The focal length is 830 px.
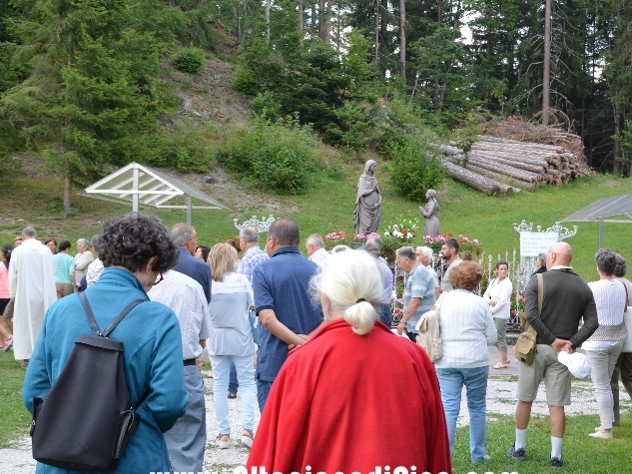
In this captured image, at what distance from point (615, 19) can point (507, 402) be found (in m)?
40.1

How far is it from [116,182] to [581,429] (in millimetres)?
9759

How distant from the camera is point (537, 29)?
163 feet

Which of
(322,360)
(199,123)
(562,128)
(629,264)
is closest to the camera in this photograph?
(322,360)

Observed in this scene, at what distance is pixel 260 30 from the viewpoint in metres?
41.2

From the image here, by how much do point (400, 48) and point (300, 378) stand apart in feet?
153

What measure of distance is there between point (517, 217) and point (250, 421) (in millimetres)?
22537

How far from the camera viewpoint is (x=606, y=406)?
7471 mm

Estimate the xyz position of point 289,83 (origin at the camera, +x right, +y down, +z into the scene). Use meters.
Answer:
(-1.21, -6.90, 37.51)

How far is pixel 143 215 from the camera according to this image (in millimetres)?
3459

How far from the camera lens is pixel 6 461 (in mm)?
6691

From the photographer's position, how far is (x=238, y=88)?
3838 cm

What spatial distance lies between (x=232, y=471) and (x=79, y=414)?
3.74 metres

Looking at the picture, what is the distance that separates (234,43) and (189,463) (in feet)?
140

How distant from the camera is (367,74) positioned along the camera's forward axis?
36.9 meters

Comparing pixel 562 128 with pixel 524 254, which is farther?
pixel 562 128

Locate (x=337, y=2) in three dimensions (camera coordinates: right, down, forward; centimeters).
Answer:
(132, -1403, 4994)

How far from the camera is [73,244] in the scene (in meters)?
23.0

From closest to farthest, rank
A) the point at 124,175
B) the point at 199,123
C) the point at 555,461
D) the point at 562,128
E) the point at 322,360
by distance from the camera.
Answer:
the point at 322,360 → the point at 555,461 → the point at 124,175 → the point at 199,123 → the point at 562,128

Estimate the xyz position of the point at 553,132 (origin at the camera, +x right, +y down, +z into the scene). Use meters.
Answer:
(11.48, -5.06, 40.06)

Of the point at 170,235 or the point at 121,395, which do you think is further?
the point at 170,235

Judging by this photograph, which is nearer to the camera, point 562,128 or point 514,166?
point 514,166

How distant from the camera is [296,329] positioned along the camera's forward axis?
5.78 metres
